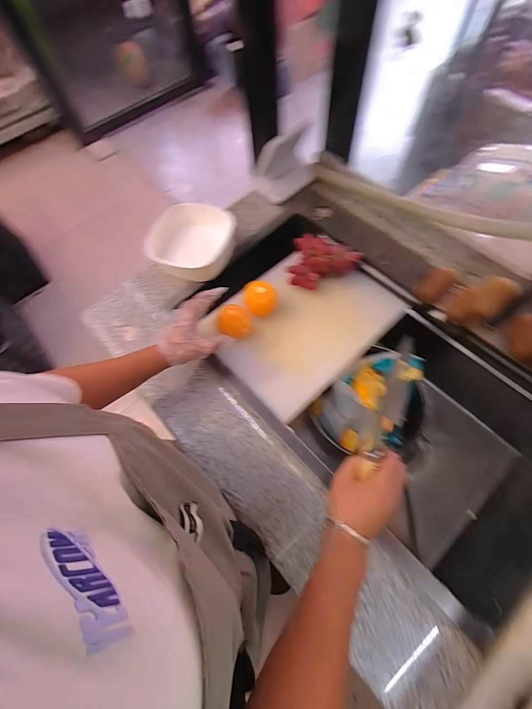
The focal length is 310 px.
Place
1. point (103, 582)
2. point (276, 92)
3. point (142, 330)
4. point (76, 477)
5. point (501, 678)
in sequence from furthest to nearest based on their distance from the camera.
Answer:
1. point (276, 92)
2. point (142, 330)
3. point (501, 678)
4. point (76, 477)
5. point (103, 582)

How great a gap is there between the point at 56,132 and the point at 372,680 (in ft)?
8.73

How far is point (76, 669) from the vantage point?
14.9 cm

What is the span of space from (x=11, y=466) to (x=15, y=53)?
7.979 ft

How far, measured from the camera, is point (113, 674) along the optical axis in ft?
0.51

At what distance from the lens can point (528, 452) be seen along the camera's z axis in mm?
635

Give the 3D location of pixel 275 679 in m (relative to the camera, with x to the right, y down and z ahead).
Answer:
(0.008, 0.293, 0.282)

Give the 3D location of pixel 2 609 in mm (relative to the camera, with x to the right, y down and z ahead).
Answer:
(-124, 120, 147)

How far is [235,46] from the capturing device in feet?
6.29

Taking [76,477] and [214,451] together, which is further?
[214,451]

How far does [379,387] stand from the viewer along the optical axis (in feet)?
1.97

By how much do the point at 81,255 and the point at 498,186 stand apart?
6.321ft

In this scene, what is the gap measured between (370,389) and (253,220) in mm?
453

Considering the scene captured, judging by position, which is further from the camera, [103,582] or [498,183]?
[498,183]

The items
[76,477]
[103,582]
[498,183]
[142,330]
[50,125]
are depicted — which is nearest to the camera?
[103,582]

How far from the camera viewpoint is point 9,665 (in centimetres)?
13.9

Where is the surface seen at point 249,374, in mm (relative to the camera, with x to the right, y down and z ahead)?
(-30, 36, 563)

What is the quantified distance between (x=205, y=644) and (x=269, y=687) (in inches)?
6.24

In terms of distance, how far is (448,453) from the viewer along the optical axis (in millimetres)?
682

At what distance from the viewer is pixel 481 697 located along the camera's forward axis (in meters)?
0.37

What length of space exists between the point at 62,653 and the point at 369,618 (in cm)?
41.1

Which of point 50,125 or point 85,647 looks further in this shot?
point 50,125

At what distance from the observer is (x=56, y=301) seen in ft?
5.43
